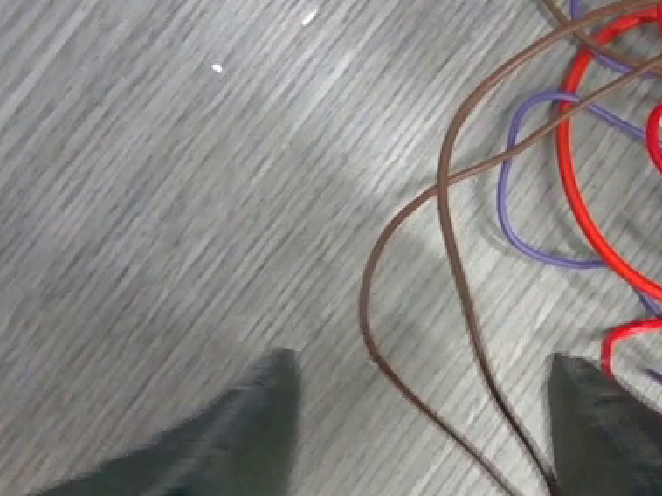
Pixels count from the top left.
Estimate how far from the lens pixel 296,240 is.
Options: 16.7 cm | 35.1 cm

16.7 cm

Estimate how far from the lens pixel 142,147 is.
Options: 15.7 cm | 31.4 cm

15.7 cm

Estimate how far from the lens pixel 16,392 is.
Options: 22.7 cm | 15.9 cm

15.9 cm

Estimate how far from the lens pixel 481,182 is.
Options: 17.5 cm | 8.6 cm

17.5 cm

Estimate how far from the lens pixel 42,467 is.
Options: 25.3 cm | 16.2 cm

16.2 cm

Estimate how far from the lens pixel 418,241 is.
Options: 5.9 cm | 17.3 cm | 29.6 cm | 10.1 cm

17.3 cm

